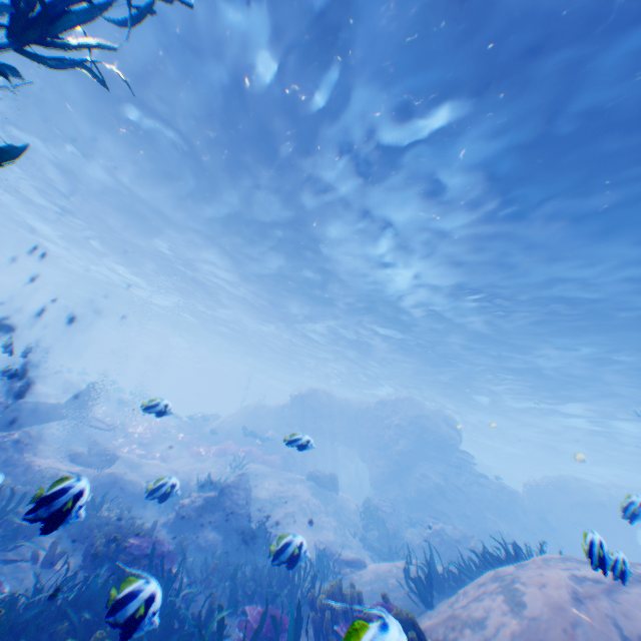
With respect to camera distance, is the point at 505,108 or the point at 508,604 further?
the point at 505,108

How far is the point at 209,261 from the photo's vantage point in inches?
836

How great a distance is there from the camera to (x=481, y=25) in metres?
6.75

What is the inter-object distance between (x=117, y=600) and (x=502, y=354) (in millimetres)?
21597

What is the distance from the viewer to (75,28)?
8.73ft

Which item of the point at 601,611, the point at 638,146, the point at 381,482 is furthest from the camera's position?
the point at 381,482

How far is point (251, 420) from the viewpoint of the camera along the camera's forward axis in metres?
26.8

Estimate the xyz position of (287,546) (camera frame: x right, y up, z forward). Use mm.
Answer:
(-544, -3777, 5359)

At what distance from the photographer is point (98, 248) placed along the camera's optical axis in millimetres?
25438

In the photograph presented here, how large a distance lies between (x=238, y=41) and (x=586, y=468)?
186ft

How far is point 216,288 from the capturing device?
995 inches

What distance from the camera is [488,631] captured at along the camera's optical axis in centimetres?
450

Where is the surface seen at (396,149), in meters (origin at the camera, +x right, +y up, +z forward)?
(2.33, 5.27, 9.88)

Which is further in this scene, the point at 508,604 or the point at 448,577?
the point at 448,577

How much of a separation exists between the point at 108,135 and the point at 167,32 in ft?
21.0

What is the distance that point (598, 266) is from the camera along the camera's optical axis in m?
11.5

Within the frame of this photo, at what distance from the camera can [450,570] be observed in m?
8.05

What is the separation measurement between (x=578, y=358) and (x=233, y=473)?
2005 centimetres

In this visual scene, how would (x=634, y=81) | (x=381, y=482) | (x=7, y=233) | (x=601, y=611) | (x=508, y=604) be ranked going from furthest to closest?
(x=7, y=233)
(x=381, y=482)
(x=634, y=81)
(x=508, y=604)
(x=601, y=611)

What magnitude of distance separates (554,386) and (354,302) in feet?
49.6

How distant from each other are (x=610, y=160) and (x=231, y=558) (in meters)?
15.7

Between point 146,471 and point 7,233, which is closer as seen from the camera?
point 146,471

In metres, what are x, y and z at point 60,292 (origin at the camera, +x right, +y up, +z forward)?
(-37.25, 3.95, 45.94)
